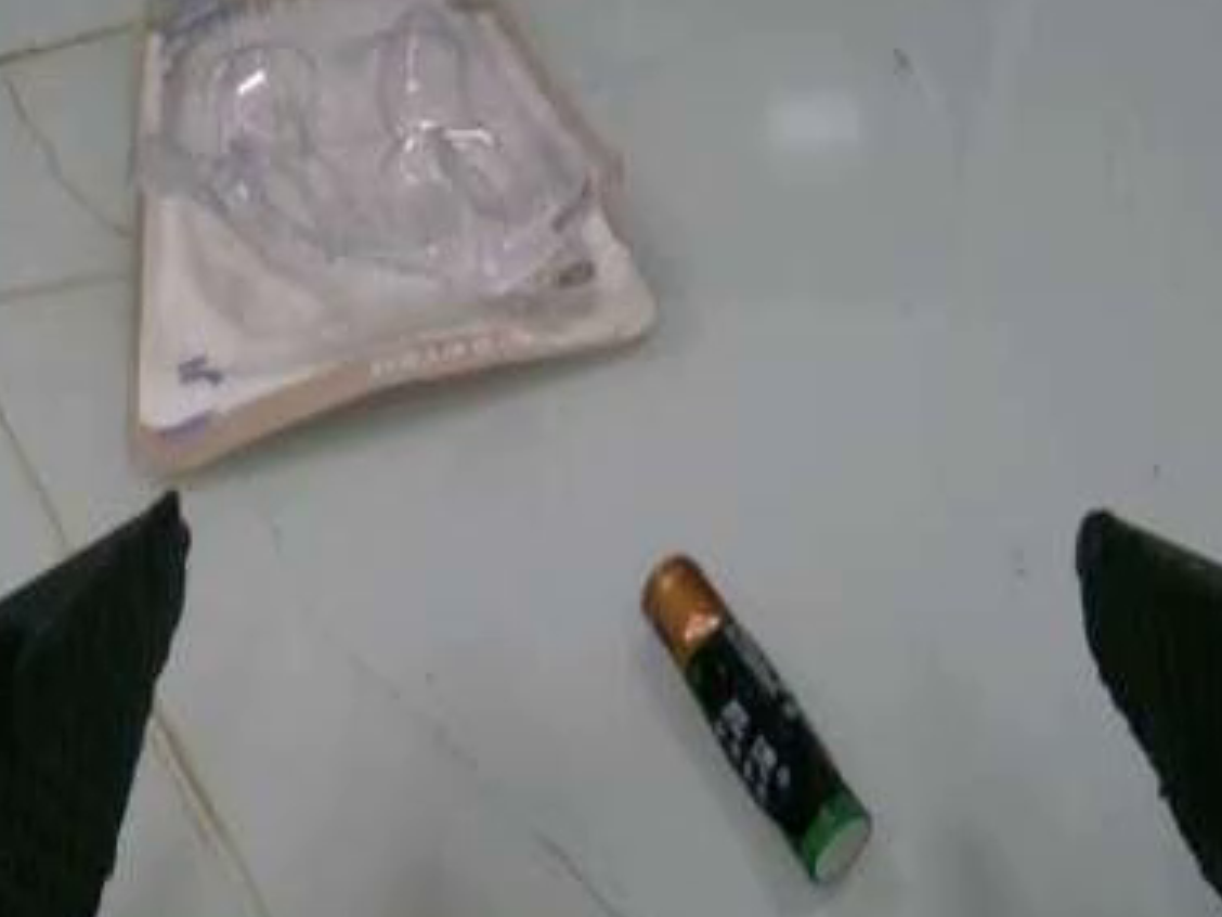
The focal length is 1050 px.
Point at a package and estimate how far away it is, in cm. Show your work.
Location: (375, 173)
Endpoints: (136, 242), (575, 112)
Apparent span = sqrt((575 - 136)^2 + (242 - 112)^2) = 458 px
Physical span: about 10.3 cm
Depth = focal length * physical span / apparent span = 1050 * 10.3 / 458 = 23.6 cm
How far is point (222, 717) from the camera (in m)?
0.148
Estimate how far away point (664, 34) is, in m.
0.269
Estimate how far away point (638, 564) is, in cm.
15.7
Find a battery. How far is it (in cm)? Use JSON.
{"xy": [758, 720], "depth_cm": 12.8}
